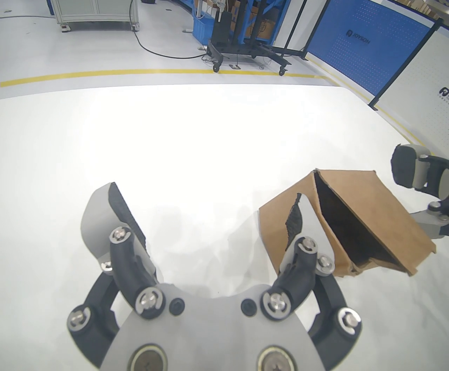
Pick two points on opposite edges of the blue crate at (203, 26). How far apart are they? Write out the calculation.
Real size ≈ 37.6 cm
Opposite edges: (202, 44), (204, 15)
Size in pixels = √((204 − 202)² + (44 − 15)²) = 29 px
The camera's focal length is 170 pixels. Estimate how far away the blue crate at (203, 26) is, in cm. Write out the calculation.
Distance from the camera = focal length × real size / size in pixels = 170 × 37.6 / 29 = 220.4 cm
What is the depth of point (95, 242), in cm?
7.4
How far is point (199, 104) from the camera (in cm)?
28.1
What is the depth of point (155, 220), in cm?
16.0
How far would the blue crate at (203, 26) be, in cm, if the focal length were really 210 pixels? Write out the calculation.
Distance from the camera = focal length × real size / size in pixels = 210 × 37.6 / 29 = 272.3 cm
